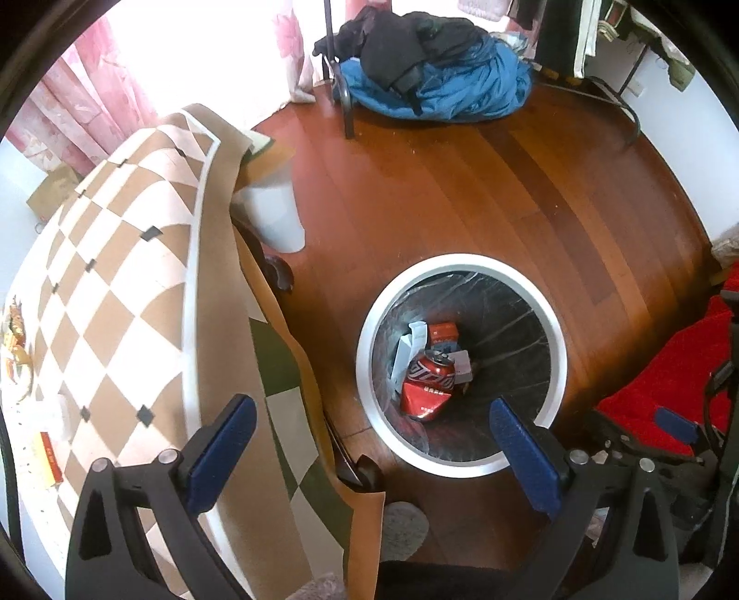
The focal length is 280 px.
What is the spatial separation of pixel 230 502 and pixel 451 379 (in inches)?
15.12

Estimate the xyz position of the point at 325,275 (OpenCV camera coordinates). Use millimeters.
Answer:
(-103, -82, 610)

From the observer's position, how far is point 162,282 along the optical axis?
141 millimetres

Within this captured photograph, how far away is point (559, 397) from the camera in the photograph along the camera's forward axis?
0.27 meters

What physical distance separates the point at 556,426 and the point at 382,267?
1.785ft

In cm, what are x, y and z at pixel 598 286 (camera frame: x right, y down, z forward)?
(61.0, -7.3, 58.6)

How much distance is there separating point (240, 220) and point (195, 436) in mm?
463

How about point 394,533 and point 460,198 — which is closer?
point 394,533

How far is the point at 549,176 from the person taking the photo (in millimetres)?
668

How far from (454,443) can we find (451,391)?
117mm

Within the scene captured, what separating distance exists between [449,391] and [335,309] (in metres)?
0.29

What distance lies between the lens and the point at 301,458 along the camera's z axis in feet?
0.72

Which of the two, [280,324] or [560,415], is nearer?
[280,324]

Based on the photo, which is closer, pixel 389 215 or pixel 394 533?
pixel 394 533

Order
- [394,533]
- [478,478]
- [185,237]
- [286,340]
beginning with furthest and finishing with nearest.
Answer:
[478,478] → [394,533] → [286,340] → [185,237]

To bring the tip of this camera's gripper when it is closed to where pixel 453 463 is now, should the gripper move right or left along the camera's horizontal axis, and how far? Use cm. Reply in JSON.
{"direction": "right", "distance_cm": 8.9}

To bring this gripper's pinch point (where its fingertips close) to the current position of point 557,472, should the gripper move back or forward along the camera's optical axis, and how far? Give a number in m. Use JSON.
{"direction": "back", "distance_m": 0.075}

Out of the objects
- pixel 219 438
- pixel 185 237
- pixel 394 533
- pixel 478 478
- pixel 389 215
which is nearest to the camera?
pixel 219 438

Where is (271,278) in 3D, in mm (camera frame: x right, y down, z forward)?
(-211, -73, 564)

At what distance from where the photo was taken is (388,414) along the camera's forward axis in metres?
0.31

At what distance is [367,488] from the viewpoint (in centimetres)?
44.7

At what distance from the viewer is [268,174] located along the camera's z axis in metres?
0.38

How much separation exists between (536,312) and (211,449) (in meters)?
0.35

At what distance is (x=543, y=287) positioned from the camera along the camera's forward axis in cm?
58.9

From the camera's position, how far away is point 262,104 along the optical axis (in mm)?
683

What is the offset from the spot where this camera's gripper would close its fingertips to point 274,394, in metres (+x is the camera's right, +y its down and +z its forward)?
(-0.079, 0.031, 0.083)

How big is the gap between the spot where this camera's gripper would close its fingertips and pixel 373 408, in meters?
0.16
